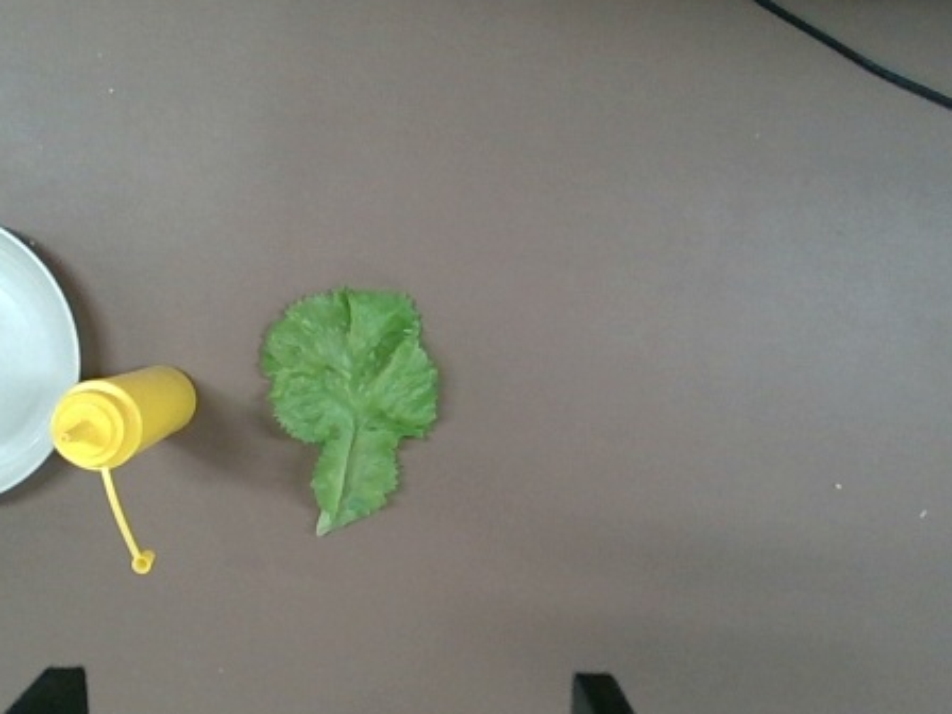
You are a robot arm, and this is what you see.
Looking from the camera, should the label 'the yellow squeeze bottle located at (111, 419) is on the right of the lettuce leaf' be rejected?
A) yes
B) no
A)
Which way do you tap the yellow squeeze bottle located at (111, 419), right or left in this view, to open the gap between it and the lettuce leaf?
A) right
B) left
B)
